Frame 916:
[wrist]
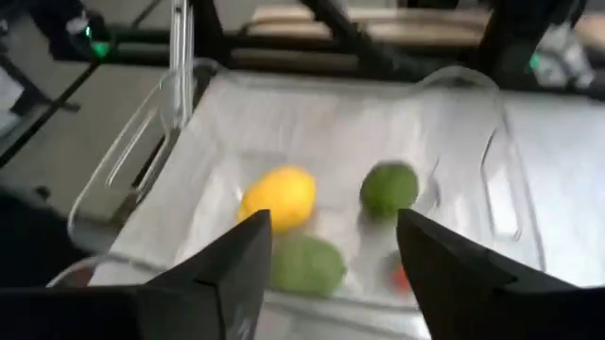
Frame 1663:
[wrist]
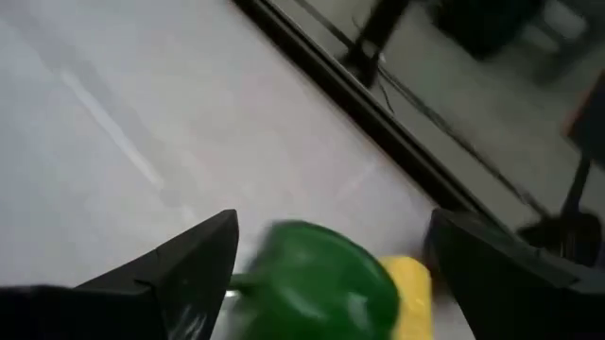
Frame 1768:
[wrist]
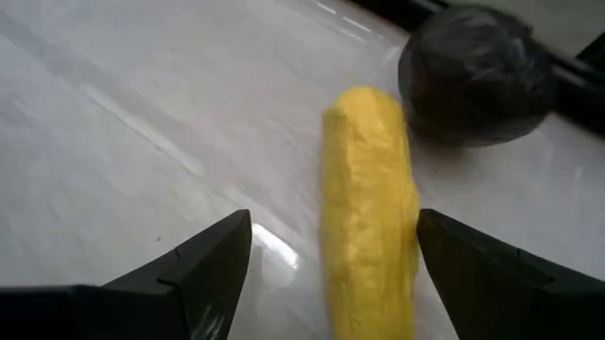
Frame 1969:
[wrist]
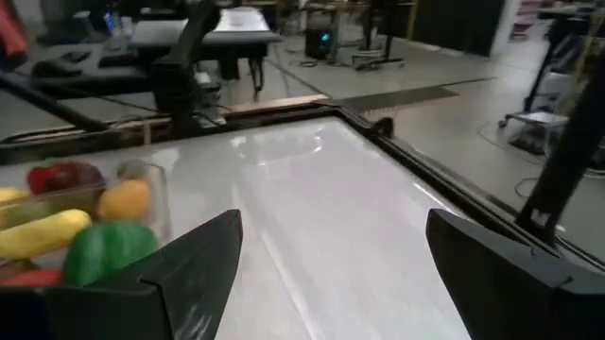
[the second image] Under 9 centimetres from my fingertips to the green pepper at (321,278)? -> Yes
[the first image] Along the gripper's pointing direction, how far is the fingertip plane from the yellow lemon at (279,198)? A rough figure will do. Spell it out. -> Twelve centimetres
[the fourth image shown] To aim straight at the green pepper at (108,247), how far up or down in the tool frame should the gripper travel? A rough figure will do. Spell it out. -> Down eleven centimetres
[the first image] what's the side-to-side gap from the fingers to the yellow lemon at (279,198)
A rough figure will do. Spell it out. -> Left three centimetres
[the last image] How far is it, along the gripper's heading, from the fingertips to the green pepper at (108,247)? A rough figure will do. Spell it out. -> Fourteen centimetres
